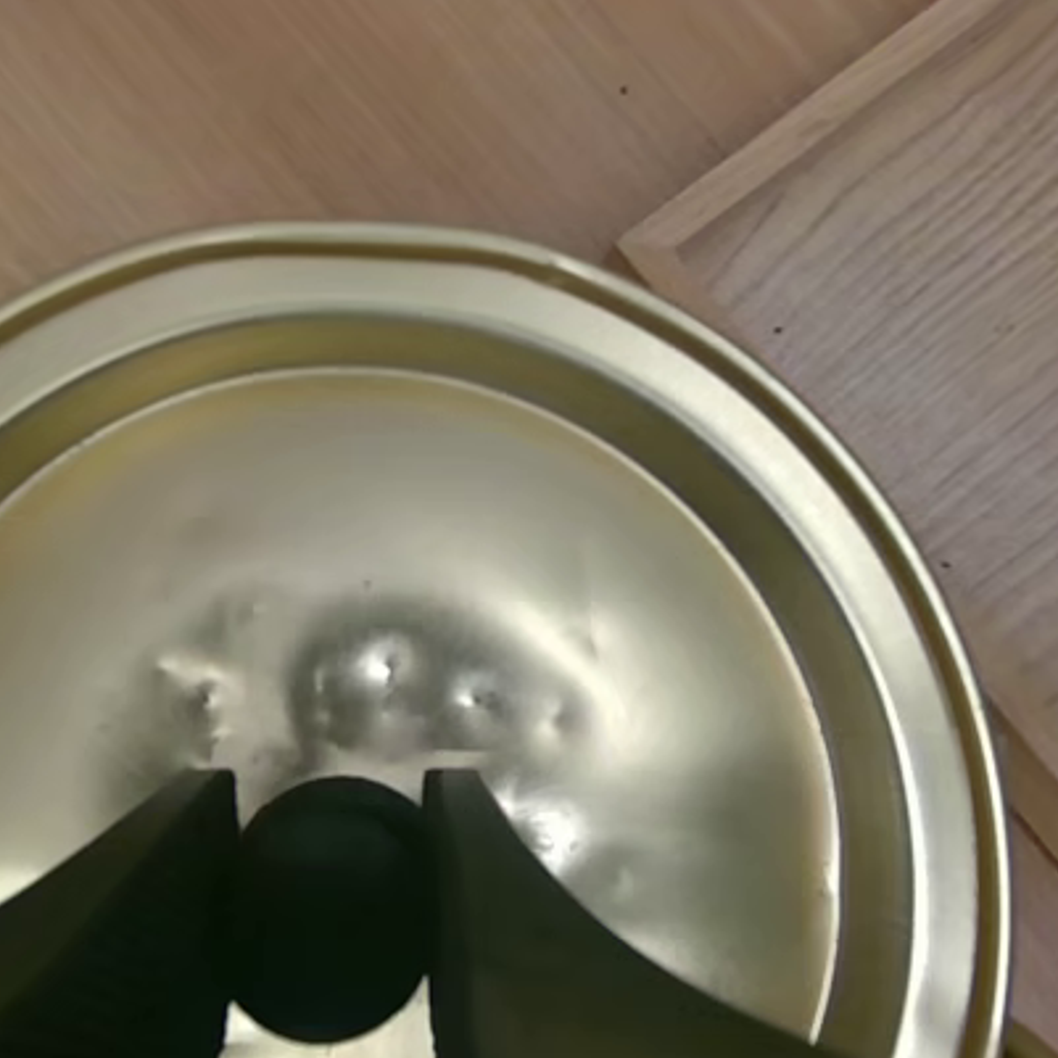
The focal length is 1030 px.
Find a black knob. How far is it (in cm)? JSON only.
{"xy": [331, 940], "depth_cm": 11.3}
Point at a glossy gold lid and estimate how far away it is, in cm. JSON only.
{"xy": [373, 563], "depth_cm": 13.9}
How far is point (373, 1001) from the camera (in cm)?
11.2
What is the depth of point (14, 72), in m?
0.219
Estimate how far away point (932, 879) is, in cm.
13.5
